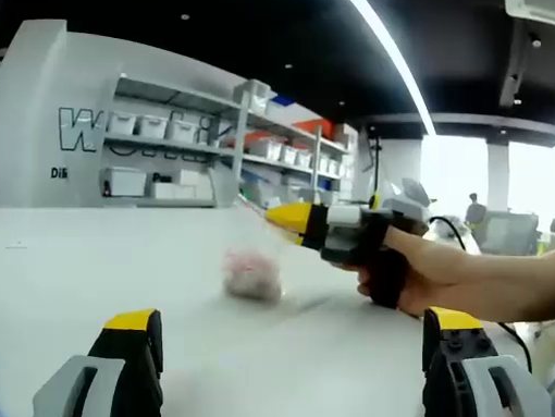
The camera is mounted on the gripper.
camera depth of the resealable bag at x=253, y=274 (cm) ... 22.9
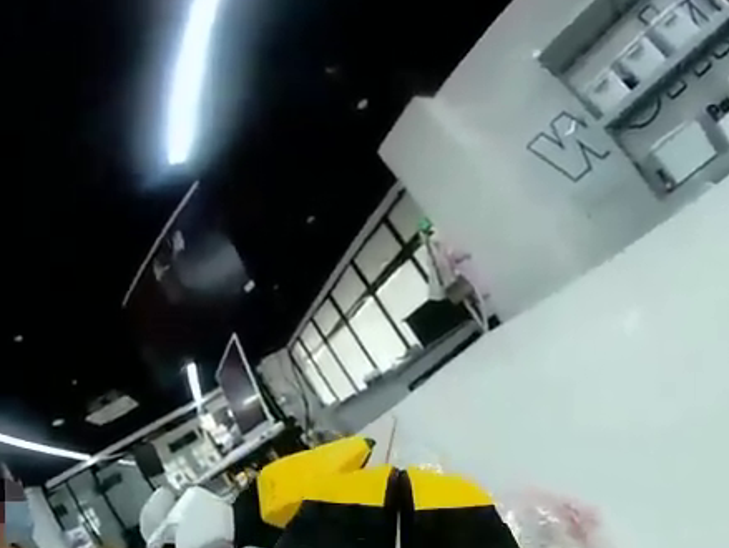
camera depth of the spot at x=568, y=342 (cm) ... 43.3
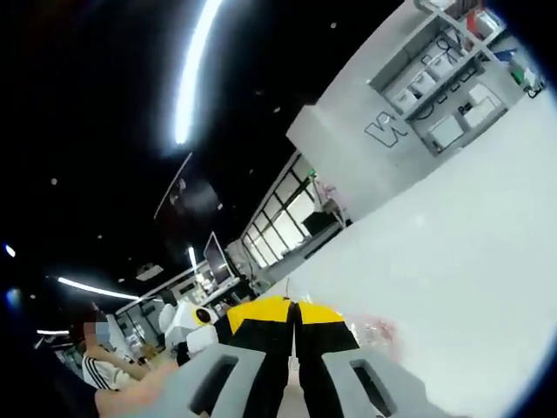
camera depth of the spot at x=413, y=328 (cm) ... 11.5
